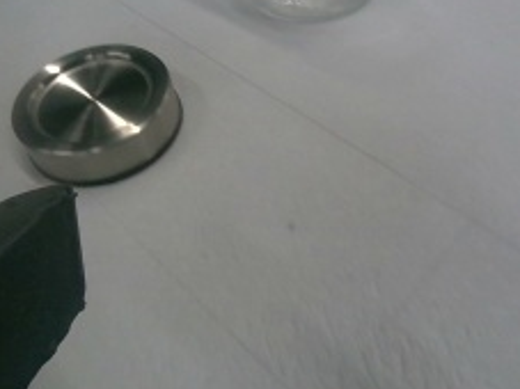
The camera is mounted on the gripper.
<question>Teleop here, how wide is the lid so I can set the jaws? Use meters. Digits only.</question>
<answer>0.068</answer>
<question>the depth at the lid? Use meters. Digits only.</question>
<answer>0.219</answer>
